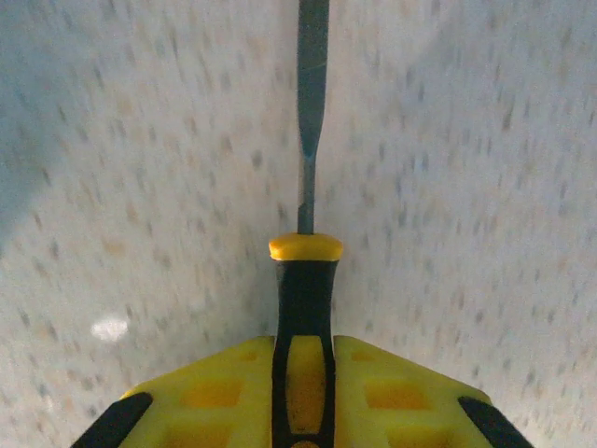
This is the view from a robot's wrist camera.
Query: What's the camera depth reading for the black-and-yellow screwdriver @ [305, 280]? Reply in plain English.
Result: The black-and-yellow screwdriver @ [305, 280] has a depth from the camera of 0.082 m.
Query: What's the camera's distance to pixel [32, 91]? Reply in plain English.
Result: The range from the camera to pixel [32, 91] is 0.084 m.
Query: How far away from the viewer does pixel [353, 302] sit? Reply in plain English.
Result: From where the picture was taken, pixel [353, 302] is about 0.103 m away.
